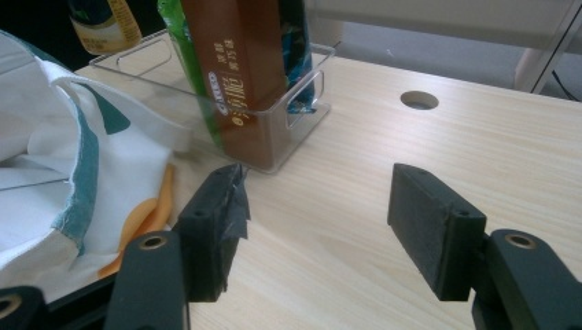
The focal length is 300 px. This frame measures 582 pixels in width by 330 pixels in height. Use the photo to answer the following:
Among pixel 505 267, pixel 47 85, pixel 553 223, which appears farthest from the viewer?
pixel 47 85

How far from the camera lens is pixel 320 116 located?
381 millimetres

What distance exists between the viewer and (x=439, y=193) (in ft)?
0.254

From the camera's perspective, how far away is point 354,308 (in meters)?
0.210

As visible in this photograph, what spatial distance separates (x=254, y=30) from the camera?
8.73 inches

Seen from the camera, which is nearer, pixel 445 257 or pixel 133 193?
pixel 445 257

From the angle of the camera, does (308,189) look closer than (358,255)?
No

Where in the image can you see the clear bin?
[302,103]

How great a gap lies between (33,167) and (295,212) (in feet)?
0.962

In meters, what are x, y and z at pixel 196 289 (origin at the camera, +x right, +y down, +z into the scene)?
(-0.023, 0.030, 0.072)

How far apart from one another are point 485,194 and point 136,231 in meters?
0.305

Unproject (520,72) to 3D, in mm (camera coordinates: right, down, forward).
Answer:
(1231, -500, 1585)

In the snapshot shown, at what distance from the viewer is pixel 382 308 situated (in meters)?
0.209

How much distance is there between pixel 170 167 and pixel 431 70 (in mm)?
1895

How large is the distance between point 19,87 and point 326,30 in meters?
1.835

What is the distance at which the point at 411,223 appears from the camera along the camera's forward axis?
87mm

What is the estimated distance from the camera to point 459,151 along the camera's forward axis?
327mm

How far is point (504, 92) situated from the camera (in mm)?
413
